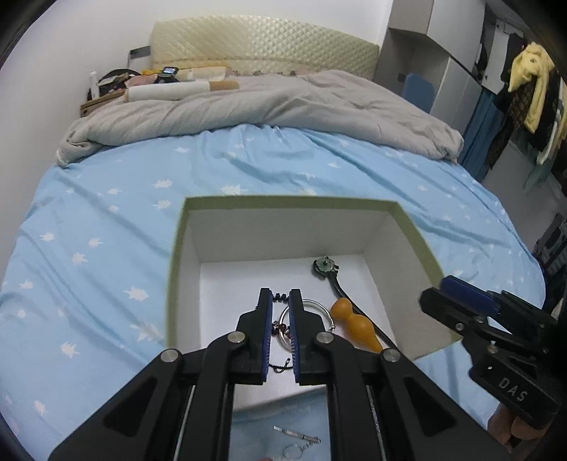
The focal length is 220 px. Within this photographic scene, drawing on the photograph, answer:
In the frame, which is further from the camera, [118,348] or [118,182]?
[118,182]

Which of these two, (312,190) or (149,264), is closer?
(149,264)

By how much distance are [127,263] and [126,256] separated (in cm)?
1.3

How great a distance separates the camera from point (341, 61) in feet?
4.055

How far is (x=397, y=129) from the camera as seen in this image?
2.191ft

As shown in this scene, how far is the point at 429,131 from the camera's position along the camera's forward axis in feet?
2.256

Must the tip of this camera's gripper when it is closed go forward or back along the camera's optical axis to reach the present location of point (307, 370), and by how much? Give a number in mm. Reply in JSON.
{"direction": "back", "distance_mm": 65}

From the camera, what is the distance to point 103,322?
18.4 cm

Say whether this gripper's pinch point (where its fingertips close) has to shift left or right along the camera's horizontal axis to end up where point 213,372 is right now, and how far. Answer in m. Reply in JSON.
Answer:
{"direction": "left", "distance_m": 0.021}

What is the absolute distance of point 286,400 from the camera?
17.2 centimetres

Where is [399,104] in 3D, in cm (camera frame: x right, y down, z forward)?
(59.1, -65.5, 80.1)

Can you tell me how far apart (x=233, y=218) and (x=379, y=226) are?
18.6 centimetres

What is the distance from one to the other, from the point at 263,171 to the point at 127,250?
0.277 metres

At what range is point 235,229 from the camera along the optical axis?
22.8 cm

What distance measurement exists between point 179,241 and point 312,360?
0.138 metres

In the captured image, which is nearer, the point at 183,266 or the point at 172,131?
the point at 183,266

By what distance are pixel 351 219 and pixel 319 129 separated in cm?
45.3

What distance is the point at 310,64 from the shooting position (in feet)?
4.075

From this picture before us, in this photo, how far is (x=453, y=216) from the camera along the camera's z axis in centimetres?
44.1

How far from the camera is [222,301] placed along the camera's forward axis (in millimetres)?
239

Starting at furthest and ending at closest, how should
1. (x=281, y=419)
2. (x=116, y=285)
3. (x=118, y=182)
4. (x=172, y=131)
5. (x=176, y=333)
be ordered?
1. (x=172, y=131)
2. (x=118, y=182)
3. (x=116, y=285)
4. (x=281, y=419)
5. (x=176, y=333)

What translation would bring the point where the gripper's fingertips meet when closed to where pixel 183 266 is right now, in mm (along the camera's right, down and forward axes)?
(-82, -11, 43)

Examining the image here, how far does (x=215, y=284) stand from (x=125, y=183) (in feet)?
0.963

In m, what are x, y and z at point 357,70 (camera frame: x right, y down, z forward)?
(0.647, -1.369, 1.309)

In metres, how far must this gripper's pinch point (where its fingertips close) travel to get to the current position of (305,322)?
0.044

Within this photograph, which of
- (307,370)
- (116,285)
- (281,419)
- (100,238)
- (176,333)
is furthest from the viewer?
(100,238)

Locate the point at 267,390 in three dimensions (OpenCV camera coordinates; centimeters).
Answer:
(-1.1, 15.5, 18.2)
